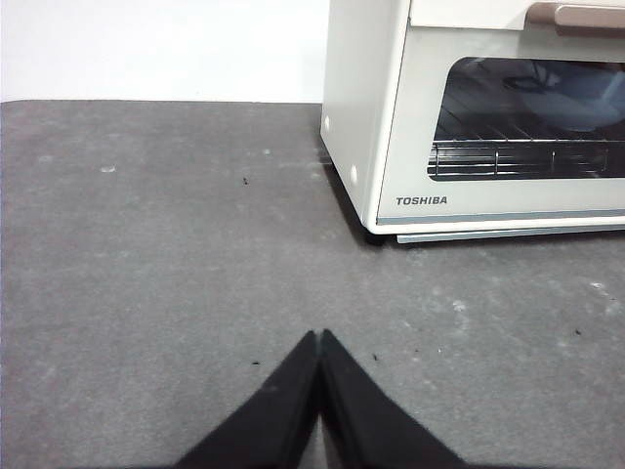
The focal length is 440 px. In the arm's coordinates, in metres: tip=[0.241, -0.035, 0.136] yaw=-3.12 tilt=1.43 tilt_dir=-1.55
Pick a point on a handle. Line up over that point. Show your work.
Handle: pixel (573, 20)
Going straight down, the gripper lands: below the picture
Offset right in the picture ~ 0.142 m
Offset up in the picture ~ 0.189 m
Picture right, in the arm's axes = (cos(yaw), sin(yaw)) = (cos(-3.12), sin(-3.12)) = (-1.000, -0.022)
Picture up, in the arm's axes = (-sin(yaw), cos(yaw)) = (0.022, -1.000)
Move = offset right * picture right + offset up * picture up = 0.142 * (-1.000, -0.022) + 0.189 * (0.022, -1.000) = (-0.138, -0.192) m
Target = tip + move = (0.241, -0.035) + (-0.138, -0.192) = (0.103, -0.227) m
Length of the move = sqrt((-0.138)**2 + (-0.192)**2) = 0.236 m
Lined up to begin with (within 0.02 m)? 0.236 >= 0.02, so no
